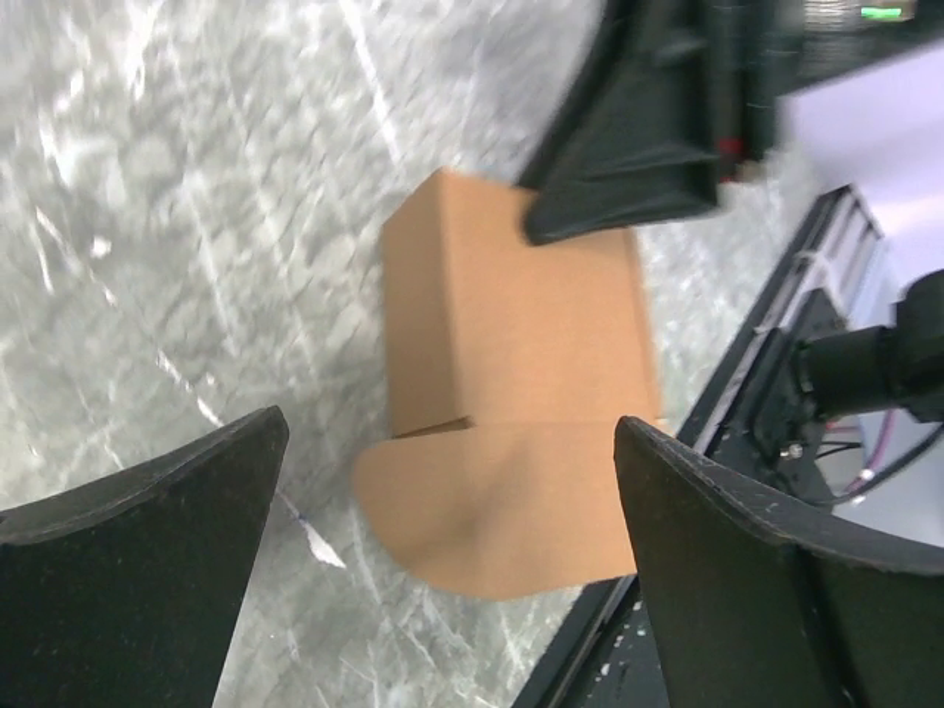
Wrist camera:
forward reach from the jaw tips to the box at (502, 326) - 2.8 inches.
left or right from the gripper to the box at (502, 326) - Right.
